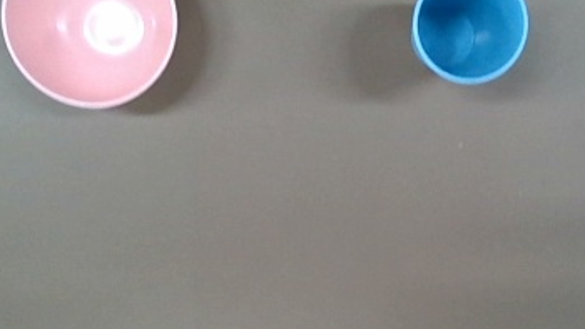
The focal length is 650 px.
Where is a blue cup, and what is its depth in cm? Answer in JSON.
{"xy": [468, 22], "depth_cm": 56.1}
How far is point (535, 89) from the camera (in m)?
0.580
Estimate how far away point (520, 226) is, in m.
0.594
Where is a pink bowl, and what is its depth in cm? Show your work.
Pixel: (91, 14)
Endpoints: (2, 19), (176, 19)
Size in the image = 176 - 2 = 174 px
Real size ≈ 13.4 cm
Distance from the camera = focal length · real size / size in the image = 650 · 13.4 / 174 = 50.1 cm
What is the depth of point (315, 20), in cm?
56.4
